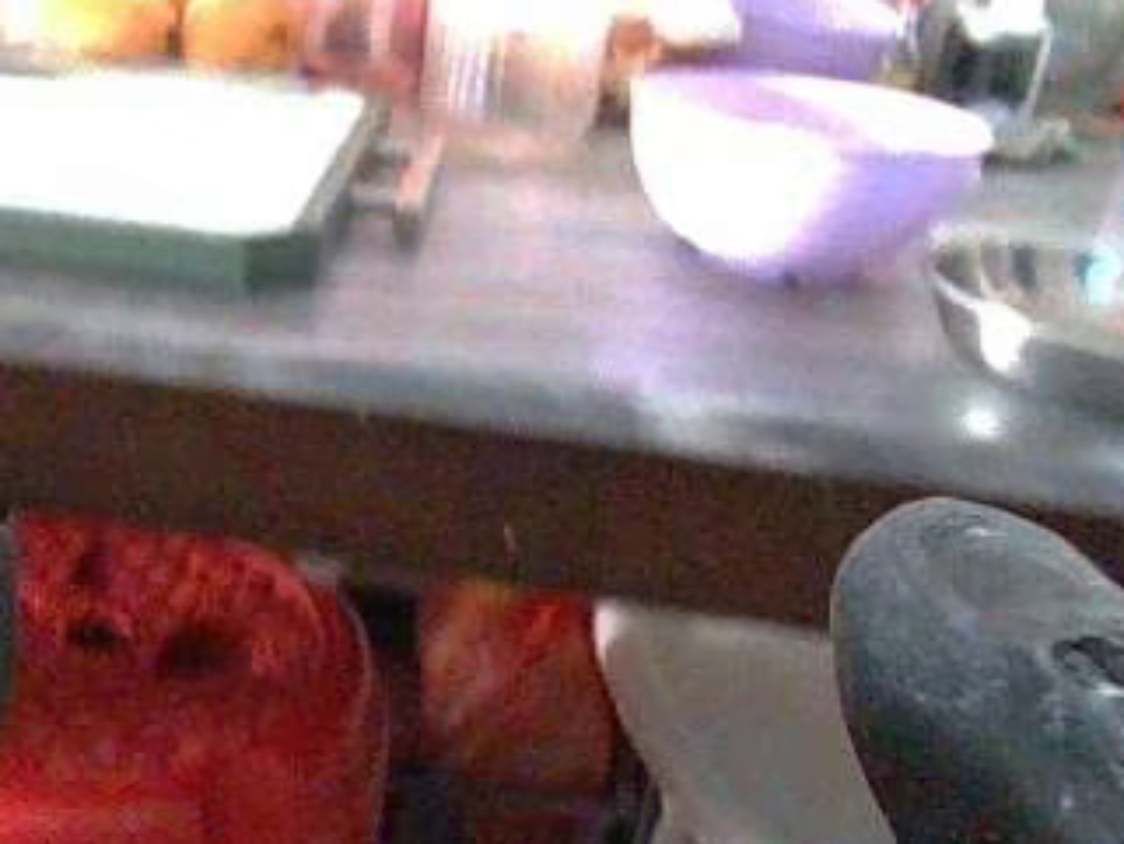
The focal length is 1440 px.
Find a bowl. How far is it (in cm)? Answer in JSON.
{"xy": [793, 176], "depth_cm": 48.9}
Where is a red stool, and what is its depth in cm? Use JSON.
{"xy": [183, 782], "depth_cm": 62.7}
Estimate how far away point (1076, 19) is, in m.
0.927
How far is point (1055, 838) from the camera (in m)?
0.070
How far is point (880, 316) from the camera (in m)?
0.493
